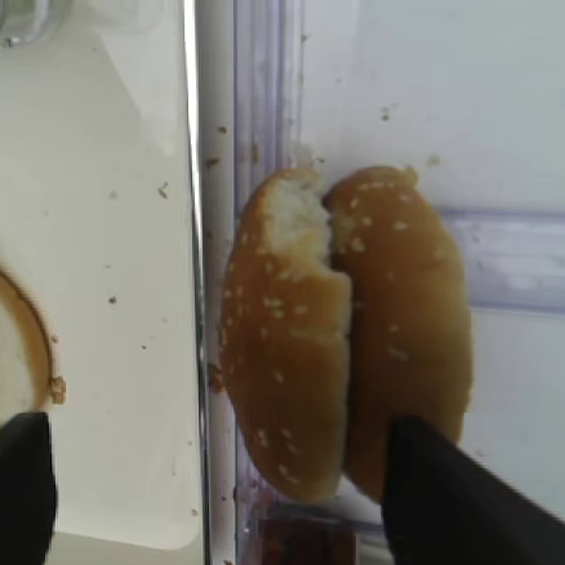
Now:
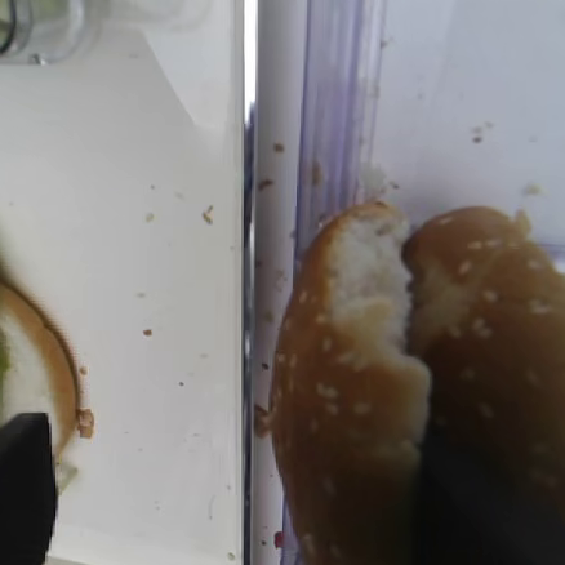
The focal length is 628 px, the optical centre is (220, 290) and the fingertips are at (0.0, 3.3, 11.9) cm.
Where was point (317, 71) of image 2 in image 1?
[251, 63]
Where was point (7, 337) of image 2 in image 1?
out of view
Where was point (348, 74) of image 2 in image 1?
[277, 64]
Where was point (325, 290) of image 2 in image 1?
[263, 229]
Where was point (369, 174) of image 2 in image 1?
[299, 151]
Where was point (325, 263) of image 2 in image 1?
[261, 210]
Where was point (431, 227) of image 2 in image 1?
[341, 179]
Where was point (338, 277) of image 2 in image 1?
[273, 219]
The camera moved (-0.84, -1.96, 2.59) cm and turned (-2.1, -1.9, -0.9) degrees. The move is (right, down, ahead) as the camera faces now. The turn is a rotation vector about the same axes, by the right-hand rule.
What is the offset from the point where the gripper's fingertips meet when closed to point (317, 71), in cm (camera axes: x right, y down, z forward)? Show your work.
Match in image 1: (251, 63)
Lens distortion: small
Without the rotation = (251, 63) rotated by (2.1, 1.9, 0.9) degrees = (276, 37)
Shift in x = 276 - 317 = -41 px
Pixels from centre = 276 - 220 = 56 px
Depth = (focal length * move right - pixels from centre * move ahead) / shift = (628 * (-0.84) - 56 * 2.59) / (-41) = (-527.52 - 145.04) / (-41) = -672.56 / (-41) = 16.4 cm
Right of the camera = (x - centre x) * depth / focal length = (317 - 220) * 16.4 / 628 = 2.5 cm
Down from the camera = (y - centre y) * depth / focal length = (71 - 290) * 16.4 / 628 = -5.7 cm
Offset = (right, down, depth) - fingertips = (2.5, -5.7, 16.4) - (0.0, 3.3, 11.9) = (2.5, -9.0, 4.5) cm
Would closing now pinch that exact spot? no
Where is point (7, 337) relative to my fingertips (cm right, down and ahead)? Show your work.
Match in image 1: out of view, so can't triangulate
Estimated depth: about 21.0 cm
Right of the camera = (x - centre x) * depth / focal length = (7 - 220) * 21.0 / 628 = -7.1 cm
Down from the camera = (y - centre y) * depth / focal length = (337 - 290) * 21.0 / 628 = 1.6 cm
Offset = (right, down, depth) - fingertips = (-7.1, 1.6, 21.0) - (0.0, 3.3, 11.9) = (-7.1, -1.7, 9.1) cm
Would closing now pinch that exact spot? no
